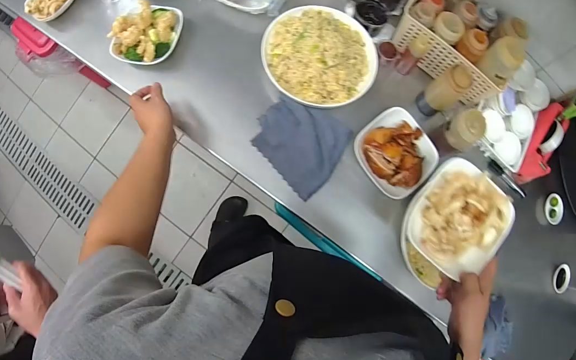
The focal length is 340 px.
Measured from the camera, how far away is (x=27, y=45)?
90.9 centimetres

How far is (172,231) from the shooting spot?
1403mm

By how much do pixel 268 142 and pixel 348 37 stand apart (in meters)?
0.29

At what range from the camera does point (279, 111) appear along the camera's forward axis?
0.65 m

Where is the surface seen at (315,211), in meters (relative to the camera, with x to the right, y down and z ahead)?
(0.054, 0.062, 0.658)

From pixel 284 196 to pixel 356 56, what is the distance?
31.6cm

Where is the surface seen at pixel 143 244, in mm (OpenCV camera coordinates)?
(-191, 87, 416)

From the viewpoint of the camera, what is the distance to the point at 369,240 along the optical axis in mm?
682

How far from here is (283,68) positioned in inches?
25.24

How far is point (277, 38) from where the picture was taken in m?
0.65

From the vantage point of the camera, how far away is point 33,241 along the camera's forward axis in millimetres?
1362

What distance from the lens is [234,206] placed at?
136.5 cm

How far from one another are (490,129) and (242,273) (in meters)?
0.65

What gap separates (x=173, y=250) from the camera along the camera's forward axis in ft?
4.57

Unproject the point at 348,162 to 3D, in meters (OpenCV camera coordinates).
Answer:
(0.120, -0.034, 0.664)
